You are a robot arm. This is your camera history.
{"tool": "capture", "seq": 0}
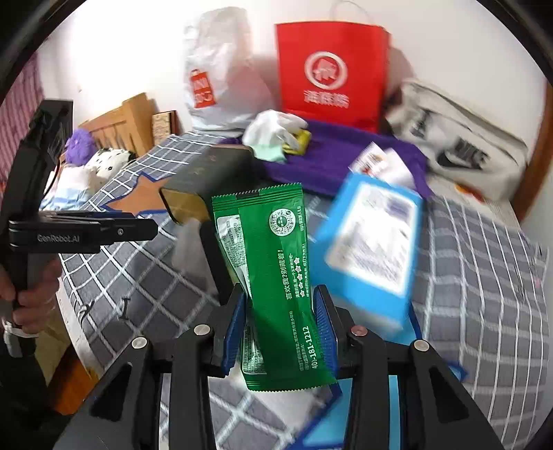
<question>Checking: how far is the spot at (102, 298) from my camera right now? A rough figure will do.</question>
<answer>Somewhere near 18 cm.</answer>
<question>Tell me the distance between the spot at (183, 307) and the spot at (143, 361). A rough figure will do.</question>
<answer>Approximately 15 cm.</answer>
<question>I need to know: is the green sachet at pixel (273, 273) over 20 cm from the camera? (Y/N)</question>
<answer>N</answer>
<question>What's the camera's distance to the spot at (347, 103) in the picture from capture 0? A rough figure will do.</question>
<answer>Estimated at 36 cm.</answer>
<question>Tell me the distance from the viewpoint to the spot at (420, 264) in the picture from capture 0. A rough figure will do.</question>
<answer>About 21 cm from the camera.</answer>
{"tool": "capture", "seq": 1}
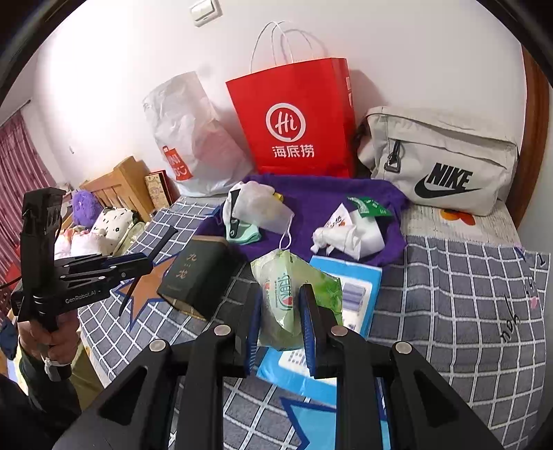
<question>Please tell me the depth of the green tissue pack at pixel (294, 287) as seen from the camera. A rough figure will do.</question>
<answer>It's roughly 11 cm from the lens.</answer>
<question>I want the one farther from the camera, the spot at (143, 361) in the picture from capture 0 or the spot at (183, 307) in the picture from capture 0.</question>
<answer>My answer is the spot at (183, 307) in the picture from capture 0.</answer>
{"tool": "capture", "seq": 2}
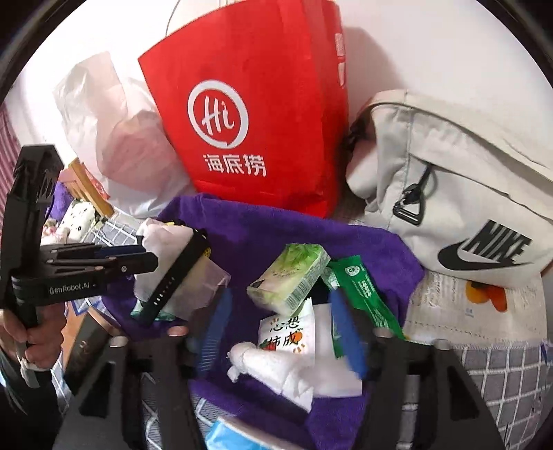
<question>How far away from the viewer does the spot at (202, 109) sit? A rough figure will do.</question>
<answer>19 cm from the camera.</answer>
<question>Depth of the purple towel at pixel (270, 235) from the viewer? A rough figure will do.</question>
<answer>I'd estimate 27 cm.</answer>
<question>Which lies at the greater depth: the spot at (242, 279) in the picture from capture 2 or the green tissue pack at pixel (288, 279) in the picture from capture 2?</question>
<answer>That would be the spot at (242, 279) in the picture from capture 2.</answer>
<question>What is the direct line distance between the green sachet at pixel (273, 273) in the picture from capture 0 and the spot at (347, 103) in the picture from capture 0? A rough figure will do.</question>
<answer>Looks like 41 cm.</answer>
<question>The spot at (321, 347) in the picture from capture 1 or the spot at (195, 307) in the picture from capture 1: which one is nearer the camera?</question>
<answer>Looks like the spot at (321, 347) in the picture from capture 1.</answer>
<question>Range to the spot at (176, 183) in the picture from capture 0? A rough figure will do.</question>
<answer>It's roughly 23 cm from the lens.</answer>
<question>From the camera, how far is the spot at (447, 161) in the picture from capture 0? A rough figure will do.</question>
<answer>I'd say 30 cm.</answer>
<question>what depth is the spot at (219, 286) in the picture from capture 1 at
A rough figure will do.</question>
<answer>Depth: 31 cm.</answer>
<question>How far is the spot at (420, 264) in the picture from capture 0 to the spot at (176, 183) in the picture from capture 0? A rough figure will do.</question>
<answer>About 30 cm, straight-line.</answer>
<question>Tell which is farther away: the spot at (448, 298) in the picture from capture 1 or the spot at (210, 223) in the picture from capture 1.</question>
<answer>Looks like the spot at (210, 223) in the picture from capture 1.</answer>
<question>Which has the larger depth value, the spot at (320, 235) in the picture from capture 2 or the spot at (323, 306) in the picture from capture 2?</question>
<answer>The spot at (320, 235) in the picture from capture 2 is further away.</answer>
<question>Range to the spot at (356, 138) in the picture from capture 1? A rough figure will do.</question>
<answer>About 40 cm from the camera.</answer>
